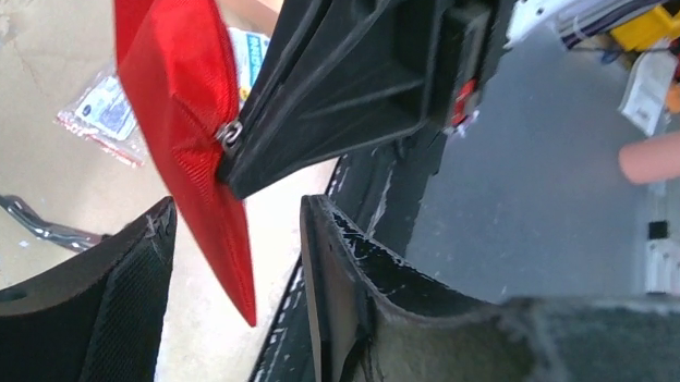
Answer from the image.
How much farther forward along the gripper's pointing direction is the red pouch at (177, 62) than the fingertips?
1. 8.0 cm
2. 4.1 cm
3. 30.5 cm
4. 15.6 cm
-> 2
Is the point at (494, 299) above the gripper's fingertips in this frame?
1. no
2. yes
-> 1
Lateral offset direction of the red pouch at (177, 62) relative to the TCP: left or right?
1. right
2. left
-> 2
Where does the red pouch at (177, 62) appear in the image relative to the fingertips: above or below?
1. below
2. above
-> 2
